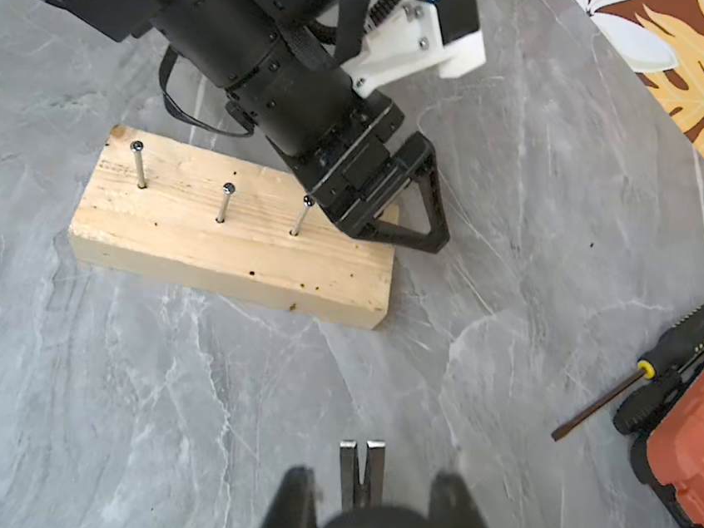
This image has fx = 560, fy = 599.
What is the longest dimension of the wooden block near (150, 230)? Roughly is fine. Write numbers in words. twenty centimetres
